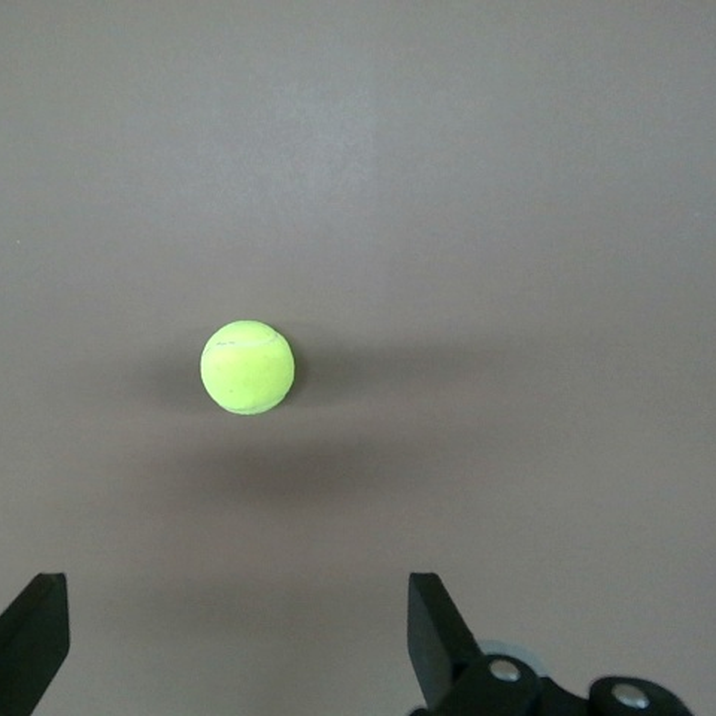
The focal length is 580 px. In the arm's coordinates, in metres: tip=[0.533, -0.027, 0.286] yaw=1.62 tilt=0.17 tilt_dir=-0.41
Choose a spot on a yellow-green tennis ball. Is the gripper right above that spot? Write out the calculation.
Yellow-green tennis ball: at (246, 358)
Spot straight below the gripper: (287, 369)
Offset right in the image ≈ -0.028 m
Offset up in the image ≈ 0.010 m
Image right, in the arm's axes = (cos(yaw), sin(yaw)) = (cos(1.62), sin(1.62)) = (-0.049, 0.999)
Image up, in the arm's axes = (-sin(yaw), cos(yaw)) = (-0.999, -0.049)
Move = offset right × image right + offset up × image up = -0.028 × (-0.049, 0.999) + 0.010 × (-0.999, -0.049) = (-0.009, -0.028) m
New position = tip + move = (0.533, -0.027) + (-0.009, -0.028) = (0.524, -0.055) m
Length of the move = √((-0.009)² + (-0.028)²) = 0.029 m
Lined up (within 0.02 m)? 0.029 ≥ 0.02, so no
